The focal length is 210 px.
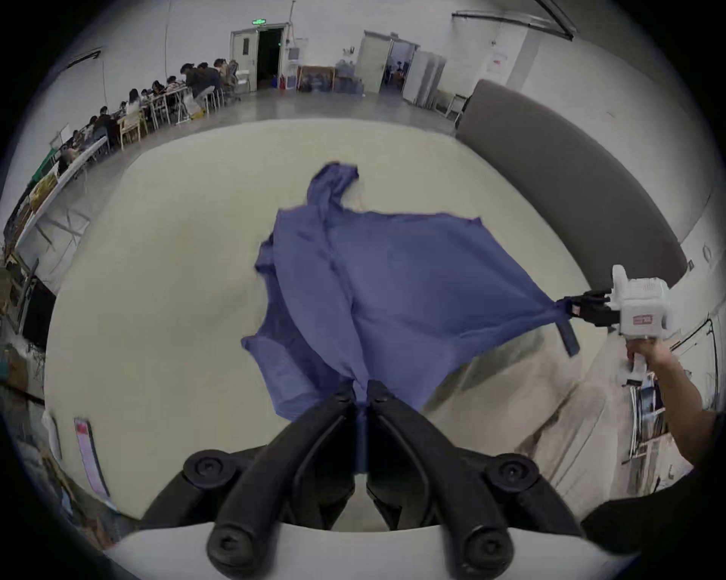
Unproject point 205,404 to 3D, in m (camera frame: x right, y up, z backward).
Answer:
(-0.224, -0.162, -0.223)

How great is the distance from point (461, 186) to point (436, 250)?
1.375 feet

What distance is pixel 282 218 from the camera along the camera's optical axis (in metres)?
0.413

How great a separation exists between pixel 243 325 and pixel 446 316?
1.107 feet

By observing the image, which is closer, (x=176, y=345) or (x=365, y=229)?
(x=176, y=345)

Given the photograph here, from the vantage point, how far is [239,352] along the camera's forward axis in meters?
0.274

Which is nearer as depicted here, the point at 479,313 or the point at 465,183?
the point at 479,313

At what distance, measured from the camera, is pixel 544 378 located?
33.9cm

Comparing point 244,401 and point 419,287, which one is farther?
point 419,287

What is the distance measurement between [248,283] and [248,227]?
0.143 m

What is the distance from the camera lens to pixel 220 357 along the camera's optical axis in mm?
263

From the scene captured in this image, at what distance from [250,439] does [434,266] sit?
0.432 metres

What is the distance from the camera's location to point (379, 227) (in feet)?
1.463

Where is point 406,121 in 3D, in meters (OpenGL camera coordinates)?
(0.797, 3.113, -3.078)

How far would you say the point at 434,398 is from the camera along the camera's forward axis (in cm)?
29.2

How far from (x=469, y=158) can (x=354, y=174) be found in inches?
31.87

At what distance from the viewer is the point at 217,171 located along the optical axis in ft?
1.617

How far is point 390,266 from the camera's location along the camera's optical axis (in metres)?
0.311

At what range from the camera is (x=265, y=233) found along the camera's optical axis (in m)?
0.391

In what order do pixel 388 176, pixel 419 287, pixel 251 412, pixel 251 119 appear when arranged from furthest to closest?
pixel 251 119 → pixel 388 176 → pixel 419 287 → pixel 251 412

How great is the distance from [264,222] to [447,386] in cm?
46.4

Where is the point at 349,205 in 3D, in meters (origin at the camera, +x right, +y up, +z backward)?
(-0.032, 0.200, -0.476)

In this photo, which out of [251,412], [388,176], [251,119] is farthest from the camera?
[251,119]
